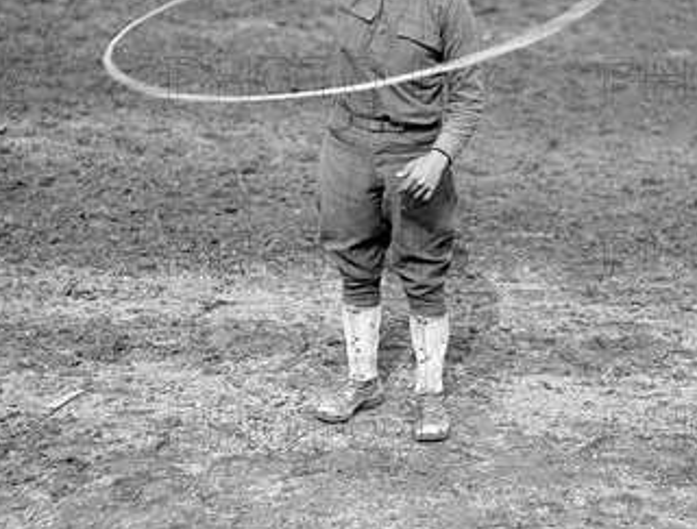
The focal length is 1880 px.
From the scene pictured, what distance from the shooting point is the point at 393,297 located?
848cm

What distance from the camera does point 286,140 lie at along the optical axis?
1069 cm

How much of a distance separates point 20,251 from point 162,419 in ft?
6.90

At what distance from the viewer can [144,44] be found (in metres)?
12.3

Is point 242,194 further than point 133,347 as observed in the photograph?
Yes

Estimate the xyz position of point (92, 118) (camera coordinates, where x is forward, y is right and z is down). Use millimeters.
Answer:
(10927, -1483, -846)

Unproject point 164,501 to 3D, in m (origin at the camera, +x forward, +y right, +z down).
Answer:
(6.42, -0.62, 0.80)

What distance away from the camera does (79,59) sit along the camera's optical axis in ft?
39.3

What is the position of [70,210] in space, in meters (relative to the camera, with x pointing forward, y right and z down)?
(9.49, -1.40, -0.27)

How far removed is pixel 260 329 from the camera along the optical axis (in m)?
8.04

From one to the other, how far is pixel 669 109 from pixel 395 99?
5.17m

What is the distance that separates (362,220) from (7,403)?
5.20ft

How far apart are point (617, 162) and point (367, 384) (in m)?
3.80

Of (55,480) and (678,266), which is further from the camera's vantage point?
(678,266)

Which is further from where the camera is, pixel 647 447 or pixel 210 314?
pixel 210 314

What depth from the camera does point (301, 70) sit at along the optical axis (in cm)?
1195

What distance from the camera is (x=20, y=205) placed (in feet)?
31.3

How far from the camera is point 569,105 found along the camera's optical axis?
11.5 metres

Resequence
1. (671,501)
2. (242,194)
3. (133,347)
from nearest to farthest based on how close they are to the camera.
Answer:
(671,501)
(133,347)
(242,194)

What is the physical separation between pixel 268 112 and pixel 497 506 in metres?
5.12

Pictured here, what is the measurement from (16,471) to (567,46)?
6856mm

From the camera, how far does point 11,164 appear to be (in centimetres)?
1011

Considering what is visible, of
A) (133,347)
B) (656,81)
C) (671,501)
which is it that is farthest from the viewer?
(656,81)
